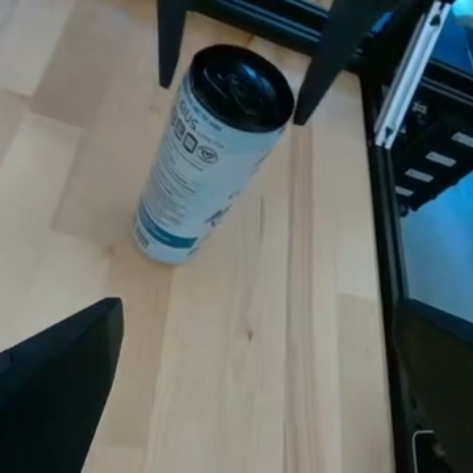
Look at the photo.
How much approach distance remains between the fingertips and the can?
About 12 centimeters

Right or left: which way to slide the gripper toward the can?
Left

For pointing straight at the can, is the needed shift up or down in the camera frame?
Up

